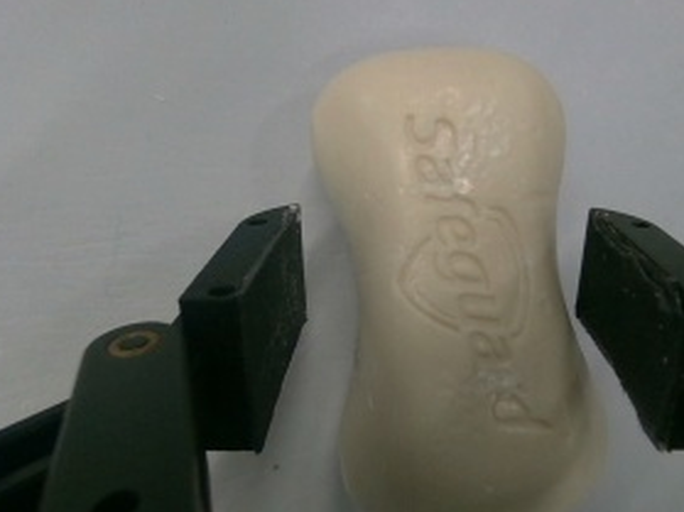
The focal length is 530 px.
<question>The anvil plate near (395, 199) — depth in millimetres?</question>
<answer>The camera can't see the anvil plate from here.</answer>
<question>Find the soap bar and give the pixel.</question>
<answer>(459, 290)</answer>
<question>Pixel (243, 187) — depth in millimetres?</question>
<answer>Depth: 127 mm.</answer>
